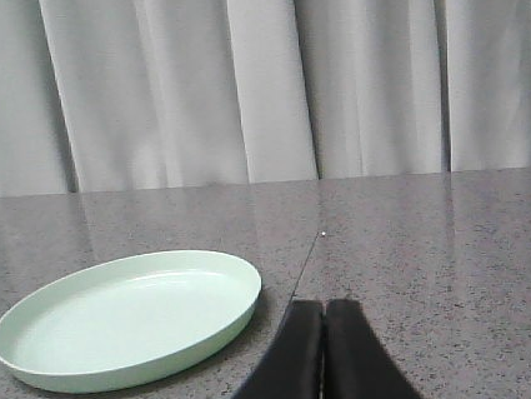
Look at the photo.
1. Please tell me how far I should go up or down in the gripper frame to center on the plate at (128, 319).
down: 18.8 cm
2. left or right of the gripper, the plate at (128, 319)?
left
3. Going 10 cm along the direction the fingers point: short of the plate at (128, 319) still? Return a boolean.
true
